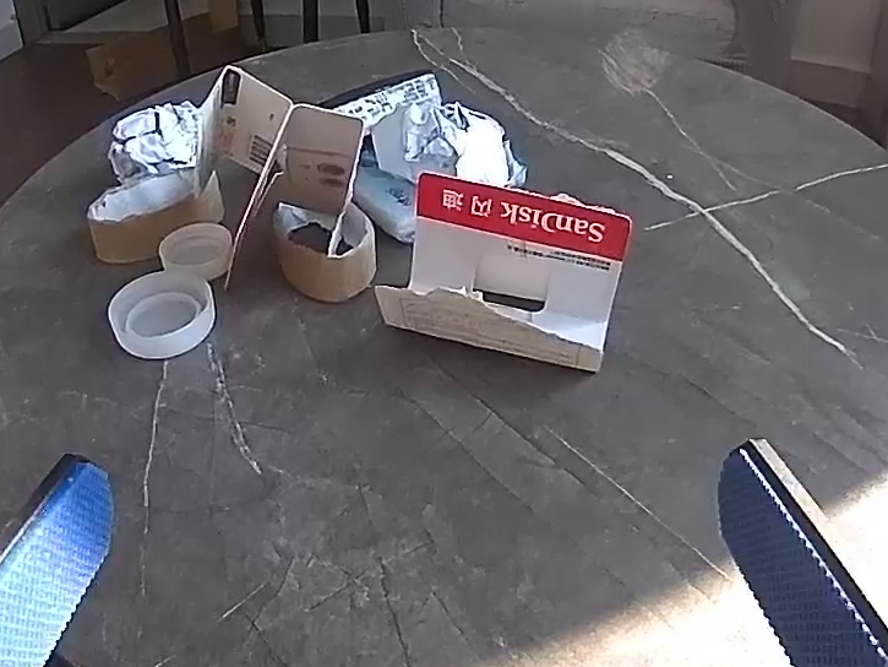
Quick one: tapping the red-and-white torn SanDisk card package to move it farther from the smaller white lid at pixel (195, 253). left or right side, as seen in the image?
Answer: left
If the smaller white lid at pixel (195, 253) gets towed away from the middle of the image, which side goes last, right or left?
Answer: right
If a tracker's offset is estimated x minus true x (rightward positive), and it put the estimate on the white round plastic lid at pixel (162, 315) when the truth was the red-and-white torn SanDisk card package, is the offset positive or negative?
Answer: negative
